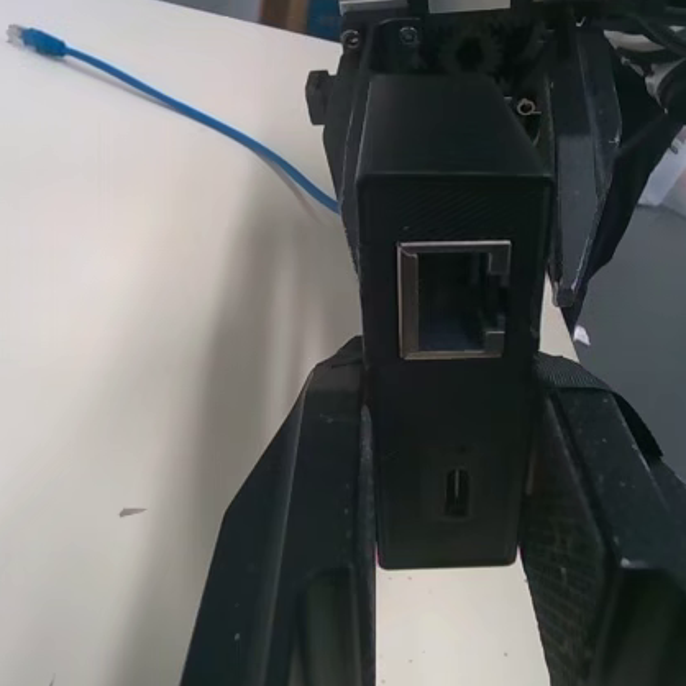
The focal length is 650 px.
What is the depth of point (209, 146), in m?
0.372
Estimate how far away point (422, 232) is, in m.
0.073
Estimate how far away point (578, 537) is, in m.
0.064
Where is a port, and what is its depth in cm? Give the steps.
Position in the image: (453, 284)
Endpoints: (399, 300), (506, 300)
Size in the image = 506 − 399 = 107 px
Real size ≈ 1.3 cm
Depth = focal length × real size ÷ size in the image = 650 × 1.3 ÷ 107 = 7.9 cm
